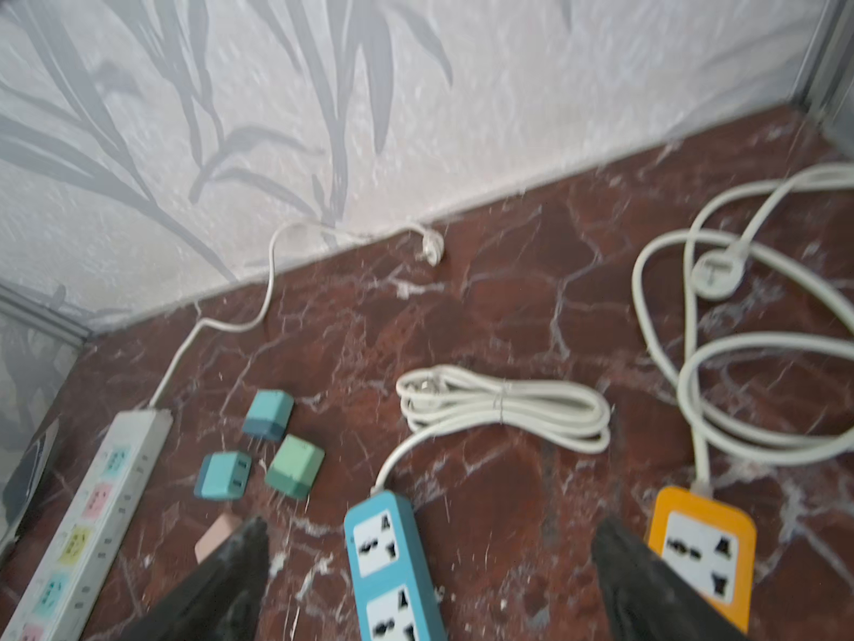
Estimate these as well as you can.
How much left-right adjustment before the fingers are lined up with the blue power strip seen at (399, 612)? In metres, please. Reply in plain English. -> The sideways correction needed to align the end effector with the blue power strip seen at (399, 612) is 0.021 metres to the left.
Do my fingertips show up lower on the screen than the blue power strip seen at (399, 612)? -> No.
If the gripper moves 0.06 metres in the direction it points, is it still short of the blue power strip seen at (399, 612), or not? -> yes
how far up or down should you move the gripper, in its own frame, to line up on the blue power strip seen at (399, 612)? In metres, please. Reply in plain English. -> The up/down offset of the blue power strip seen at (399, 612) from the tool axis, in gripper coordinates, is 0.193 metres down.
